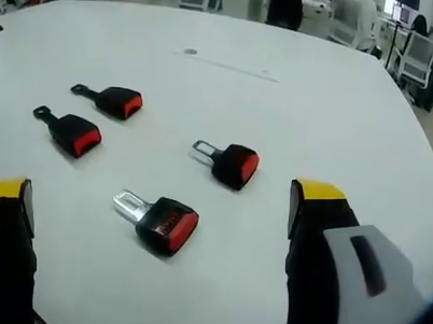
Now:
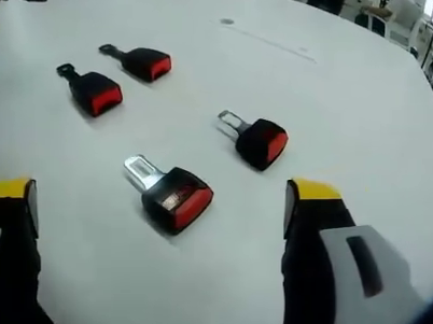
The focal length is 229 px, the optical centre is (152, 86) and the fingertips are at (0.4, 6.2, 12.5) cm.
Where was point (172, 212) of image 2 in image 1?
[165, 236]
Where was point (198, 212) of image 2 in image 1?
[188, 234]
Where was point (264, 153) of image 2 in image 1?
[238, 174]
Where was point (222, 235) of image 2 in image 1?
[211, 251]
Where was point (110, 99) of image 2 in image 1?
[90, 140]
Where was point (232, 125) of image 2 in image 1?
[206, 153]
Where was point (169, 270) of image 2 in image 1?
[170, 287]
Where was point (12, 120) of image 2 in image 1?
out of view
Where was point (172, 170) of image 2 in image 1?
[159, 200]
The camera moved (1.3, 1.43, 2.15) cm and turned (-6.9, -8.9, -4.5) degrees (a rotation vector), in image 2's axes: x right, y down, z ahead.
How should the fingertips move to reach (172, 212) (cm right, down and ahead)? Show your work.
In image 1: (165, 236)
Lens distortion: too large to triangulate
Depth ≈ 16.1 cm
Right of the camera ≈ 1.6 cm
Down from the camera ≈ 9.9 cm
Offset = (right, down, depth) - fingertips = (1.6, 9.9, 16.1) - (0.4, 6.2, 12.5) = (1.2, 3.7, 3.6) cm
If I closed now, would that point be between the fingertips? no
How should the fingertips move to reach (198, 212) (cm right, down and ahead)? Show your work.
In image 1: (188, 234)
Lens distortion: too large to triangulate
Depth ≈ 17.1 cm
Right of the camera ≈ 4.0 cm
Down from the camera ≈ 10.7 cm
Offset = (right, down, depth) - fingertips = (4.0, 10.7, 17.1) - (0.4, 6.2, 12.5) = (3.6, 4.5, 4.6) cm
If I closed now, would that point be between the fingertips? no
